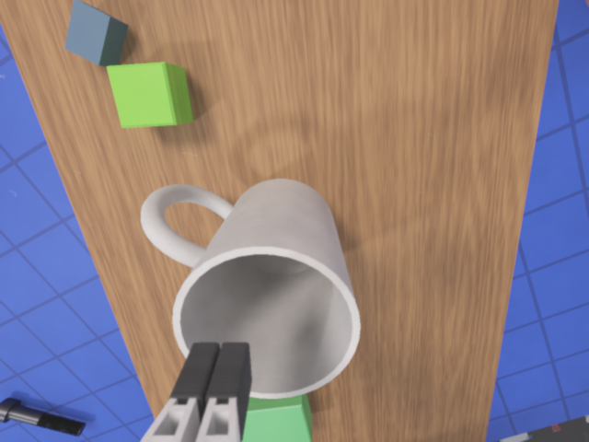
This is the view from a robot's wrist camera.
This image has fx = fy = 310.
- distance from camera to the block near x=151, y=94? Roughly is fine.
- It's about 16 cm away.
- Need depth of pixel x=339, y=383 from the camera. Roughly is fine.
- About 27 cm from the camera.
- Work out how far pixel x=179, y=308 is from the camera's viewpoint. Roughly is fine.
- The camera is 12 cm from pixel x=179, y=308.
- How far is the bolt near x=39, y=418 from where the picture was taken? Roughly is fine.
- Depth: 28 cm.
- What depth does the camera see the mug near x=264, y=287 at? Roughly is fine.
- Somewhere near 21 cm.
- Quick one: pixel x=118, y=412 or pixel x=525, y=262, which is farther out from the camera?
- pixel x=118, y=412
